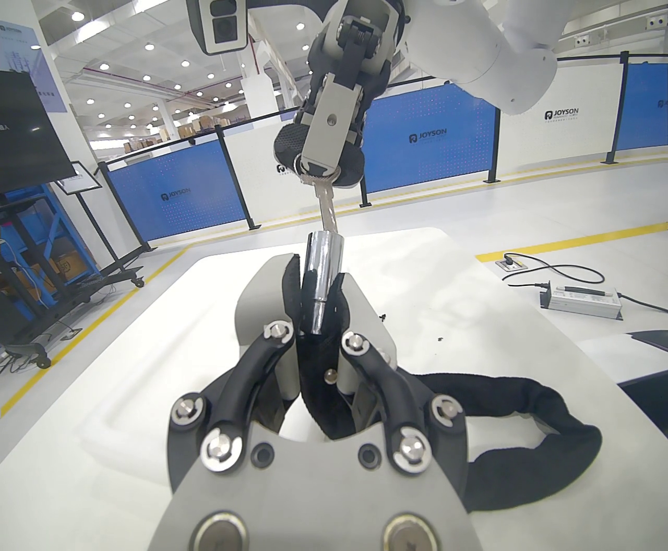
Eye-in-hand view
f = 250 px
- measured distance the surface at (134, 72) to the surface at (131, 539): 5994mm.
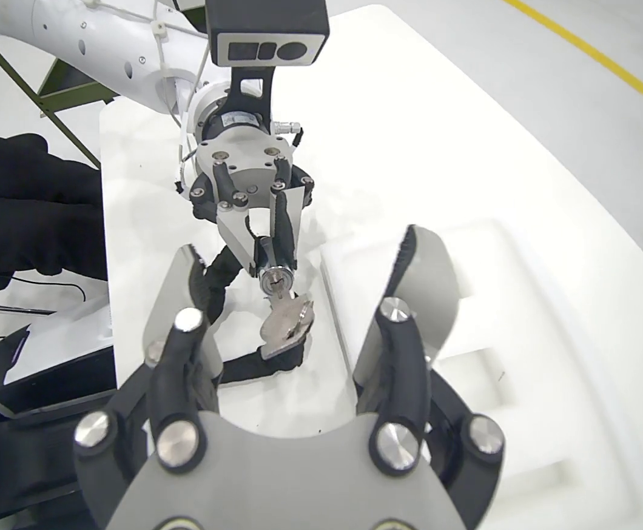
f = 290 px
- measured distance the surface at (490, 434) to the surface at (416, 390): 24mm.
